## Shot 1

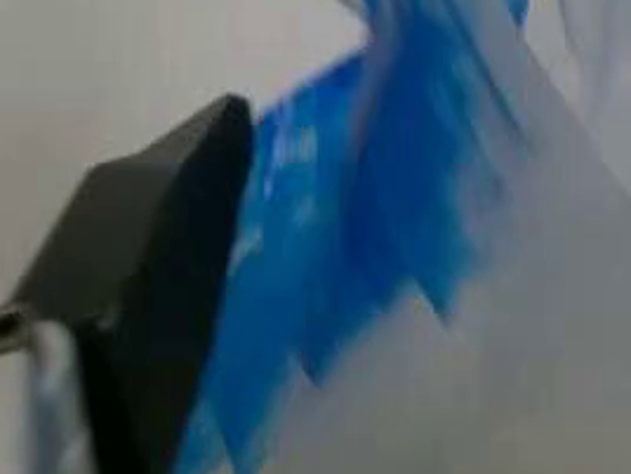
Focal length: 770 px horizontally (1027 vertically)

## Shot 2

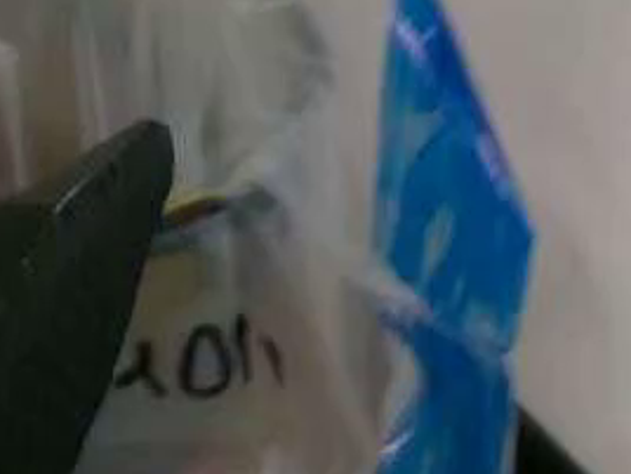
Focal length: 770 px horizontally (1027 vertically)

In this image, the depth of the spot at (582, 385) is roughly 51 centimeters.
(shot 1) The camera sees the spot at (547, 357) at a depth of 28 centimeters.
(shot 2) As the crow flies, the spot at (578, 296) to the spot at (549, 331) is 3 centimeters.
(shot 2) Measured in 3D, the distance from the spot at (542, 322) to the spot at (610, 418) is 7 centimeters.
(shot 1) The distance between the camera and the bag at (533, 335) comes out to 28 centimeters.
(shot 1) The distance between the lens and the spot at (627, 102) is 26 centimeters.
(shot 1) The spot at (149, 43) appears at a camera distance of 39 centimeters.
